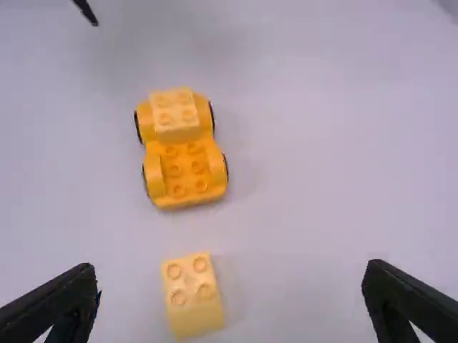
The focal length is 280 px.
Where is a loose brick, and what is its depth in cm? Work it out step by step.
Position in the image: (191, 295)
Opposite edges: (164, 302), (218, 289)
Size in the image = sqrt((218 - 164)^2 + (302 - 289)^2) = 56 px
True size: about 3.3 cm
Depth = focal length * true size / size in the image = 280 * 3.3 / 56 = 16.5 cm
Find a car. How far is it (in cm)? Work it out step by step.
Position in the image: (185, 172)
Opposite edges: (172, 89), (190, 206)
Size in the image = sqrt((190 - 172)^2 + (206 - 89)^2) = 118 px
True size: about 8.8 cm
Depth = focal length * true size / size in the image = 280 * 8.8 / 118 = 20.9 cm
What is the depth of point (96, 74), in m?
0.259
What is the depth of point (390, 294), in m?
0.079
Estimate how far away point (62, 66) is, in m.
0.261
